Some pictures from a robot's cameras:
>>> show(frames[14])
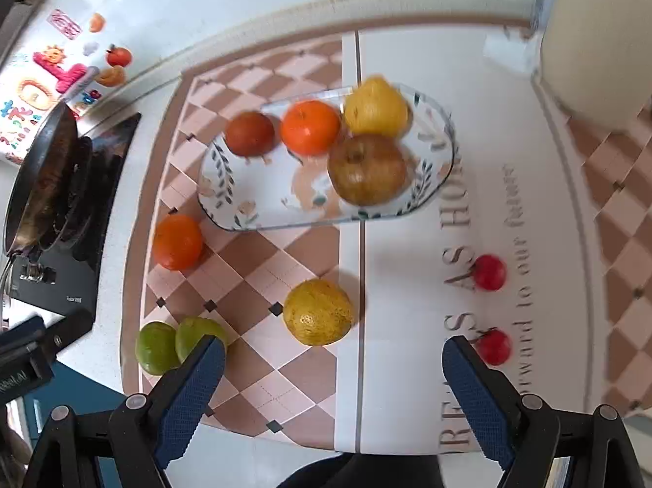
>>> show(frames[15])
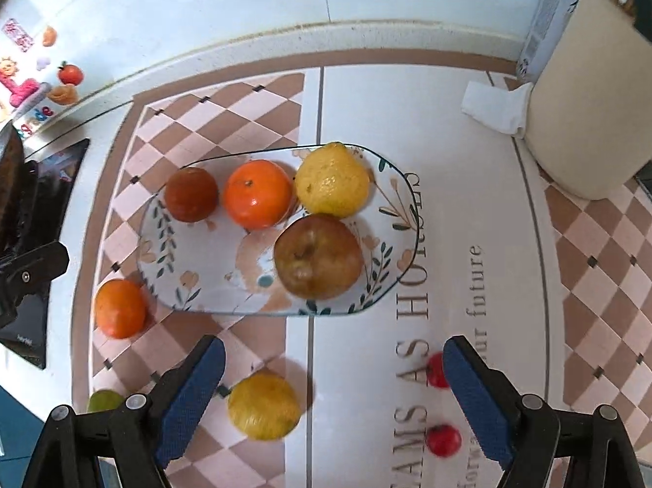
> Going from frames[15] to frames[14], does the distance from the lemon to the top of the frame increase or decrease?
increase
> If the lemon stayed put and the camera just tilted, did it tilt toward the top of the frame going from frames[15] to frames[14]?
yes
